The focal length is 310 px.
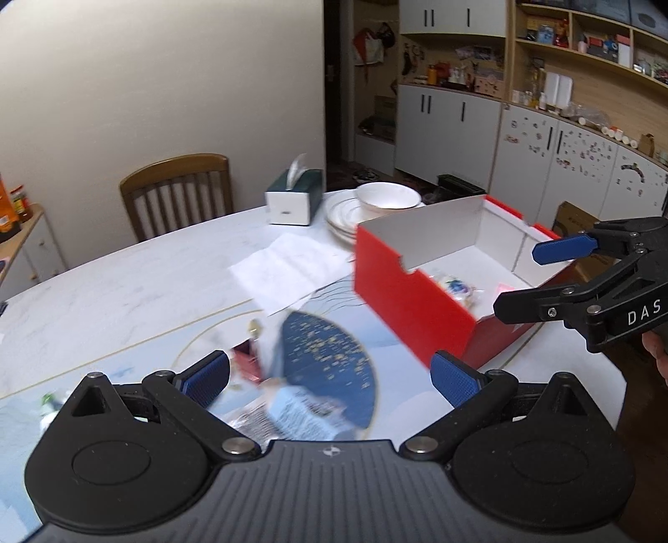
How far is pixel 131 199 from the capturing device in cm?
101.0

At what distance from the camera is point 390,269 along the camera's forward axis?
0.359m

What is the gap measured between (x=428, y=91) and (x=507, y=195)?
1.017 metres

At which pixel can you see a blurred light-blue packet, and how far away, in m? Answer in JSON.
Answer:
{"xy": [304, 412], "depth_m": 0.243}

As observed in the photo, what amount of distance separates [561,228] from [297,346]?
1741 mm

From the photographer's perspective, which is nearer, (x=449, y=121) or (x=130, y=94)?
(x=130, y=94)

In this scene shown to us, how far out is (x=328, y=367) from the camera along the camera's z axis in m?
0.353

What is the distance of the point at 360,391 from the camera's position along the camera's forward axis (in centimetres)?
32.5

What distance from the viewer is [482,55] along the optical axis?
1.766 metres

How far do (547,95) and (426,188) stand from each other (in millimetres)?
1344

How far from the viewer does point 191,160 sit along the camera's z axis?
1047 mm

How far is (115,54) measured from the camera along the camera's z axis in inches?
27.29

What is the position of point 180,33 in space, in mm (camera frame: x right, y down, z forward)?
(-555, -907, 788)

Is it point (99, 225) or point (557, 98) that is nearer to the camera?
point (99, 225)

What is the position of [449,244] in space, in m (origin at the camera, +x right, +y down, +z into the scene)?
(0.209, -0.060, 0.518)

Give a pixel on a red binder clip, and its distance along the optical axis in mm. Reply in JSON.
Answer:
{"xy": [246, 364], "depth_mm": 308}

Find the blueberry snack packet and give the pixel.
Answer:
(457, 288)

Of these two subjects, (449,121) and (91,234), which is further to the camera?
(449,121)

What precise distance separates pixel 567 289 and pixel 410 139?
103.80 inches

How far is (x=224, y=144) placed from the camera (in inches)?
45.40
